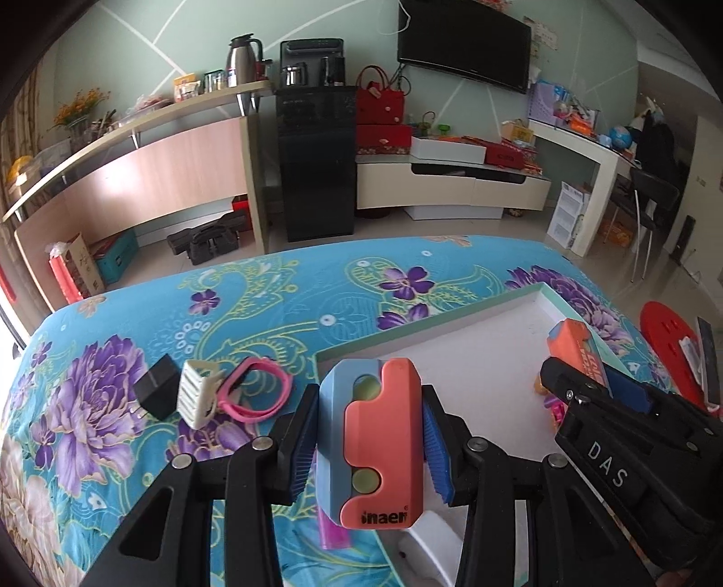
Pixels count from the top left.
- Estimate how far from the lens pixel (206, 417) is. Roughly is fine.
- I'd estimate 19 centimeters.
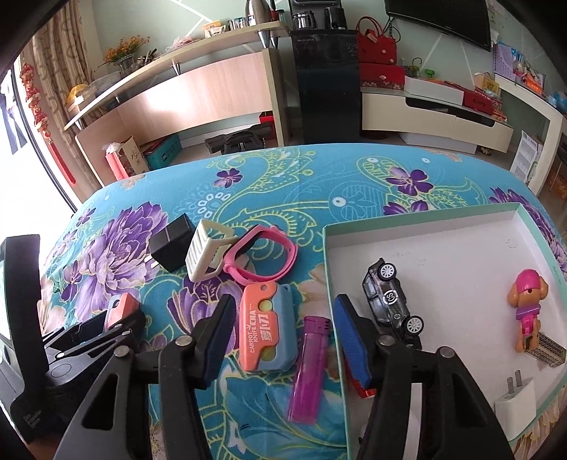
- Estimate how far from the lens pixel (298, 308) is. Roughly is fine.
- I'd estimate 17 centimeters.
